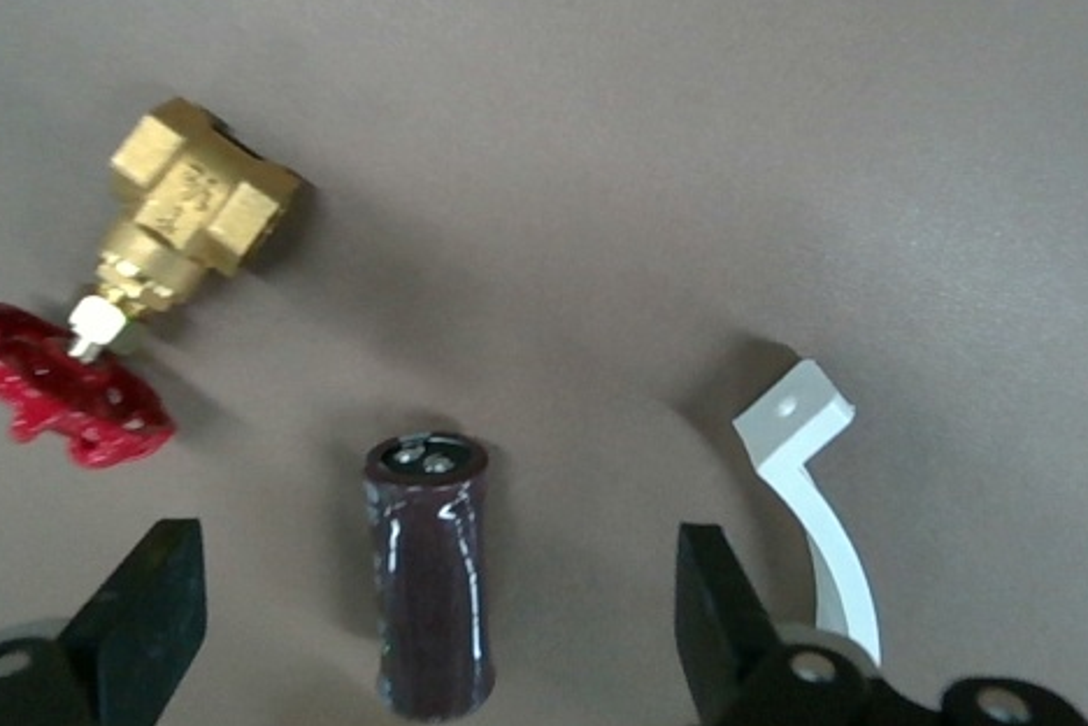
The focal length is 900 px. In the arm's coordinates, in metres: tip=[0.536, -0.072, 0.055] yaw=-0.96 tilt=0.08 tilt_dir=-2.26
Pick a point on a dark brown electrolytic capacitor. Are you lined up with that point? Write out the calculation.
Dark brown electrolytic capacitor: pixel (431, 575)
Spot straight below the gripper: (446, 488)
Error right in the picture ≈ -0.004 m
Error up in the picture ≈ -0.020 m
Picture right, in the arm's axes = (cos(yaw), sin(yaw)) = (cos(-0.96), sin(-0.96)) = (0.574, -0.819)
Picture up, in the arm's axes = (-sin(yaw), cos(yaw)) = (0.819, 0.574)
Move = error right × picture right + error up × picture up = -0.004 × (0.574, -0.819) + (-0.020) × (0.819, 0.574) = (-0.019, -0.008) m
Target = tip + move = (0.536, -0.072) + (-0.019, -0.008) = (0.517, -0.080) m
Distance to move = √((-0.019)² + (-0.008)²) = 0.021 m
Lined up (within 0.02 m)? 0.021 ≥ 0.02, so no
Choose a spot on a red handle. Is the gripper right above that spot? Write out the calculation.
Red handle: pixel (91, 401)
Spot straight below the gripper: (446, 488)
Error right in the picture ≈ -0.072 m
Error up in the picture ≈ 0.026 m
Picture right, in the arm's axes = (cos(yaw), sin(yaw)) = (cos(-0.96), sin(-0.96)) = (0.574, -0.819)
Picture up, in the arm's axes = (-sin(yaw), cos(yaw)) = (0.819, 0.574)
Move = error right × picture right + error up × picture up = -0.072 × (0.574, -0.819) + 0.026 × (0.819, 0.574) = (-0.020, 0.074) m
Target = tip + move = (0.536, -0.072) + (-0.020, 0.074) = (0.516, 0.002) m
Distance to move = √((-0.020)² + 0.074²) = 0.077 m
Lined up (within 0.02 m)? 0.077 ≥ 0.02, so no
